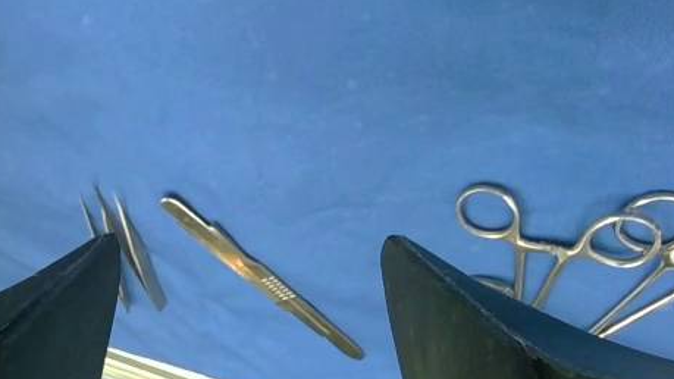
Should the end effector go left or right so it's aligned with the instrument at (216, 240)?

Left

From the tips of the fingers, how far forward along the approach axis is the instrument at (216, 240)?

About 8.7 centimetres

